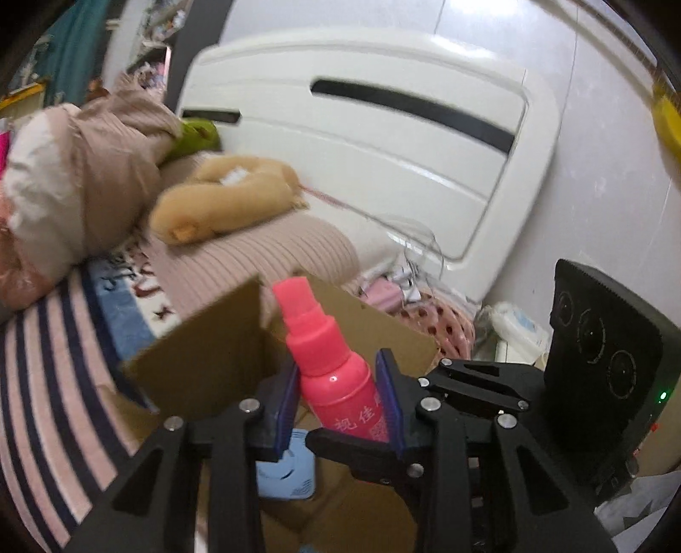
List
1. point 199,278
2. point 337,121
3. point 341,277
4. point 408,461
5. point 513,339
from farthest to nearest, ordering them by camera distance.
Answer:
point 337,121 > point 513,339 > point 341,277 > point 199,278 > point 408,461

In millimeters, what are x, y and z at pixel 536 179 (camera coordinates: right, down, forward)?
(394, -217, 377)

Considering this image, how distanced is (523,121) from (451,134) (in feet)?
0.55

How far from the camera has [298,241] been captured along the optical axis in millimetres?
405

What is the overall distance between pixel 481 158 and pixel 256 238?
18.20 inches

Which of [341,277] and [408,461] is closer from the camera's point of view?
[408,461]

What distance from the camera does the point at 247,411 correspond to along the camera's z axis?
7.2 cm

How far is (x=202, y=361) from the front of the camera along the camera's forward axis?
180 mm

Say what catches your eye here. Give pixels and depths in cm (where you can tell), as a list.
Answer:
- open cardboard box (204, 365): 18.4 cm
- striped blanket (51, 383)

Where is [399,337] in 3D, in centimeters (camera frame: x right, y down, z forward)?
(4.9, 4.1, 20.8)

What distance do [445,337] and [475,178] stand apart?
0.33 meters

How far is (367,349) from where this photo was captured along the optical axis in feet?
0.70

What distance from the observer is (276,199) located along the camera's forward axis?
47.5 cm

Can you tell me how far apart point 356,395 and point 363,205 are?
0.56 meters

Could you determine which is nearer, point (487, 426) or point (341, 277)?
point (487, 426)

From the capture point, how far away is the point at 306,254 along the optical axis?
39.1 centimetres

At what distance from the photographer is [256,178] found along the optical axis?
1.567 feet

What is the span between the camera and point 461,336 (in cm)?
44.4
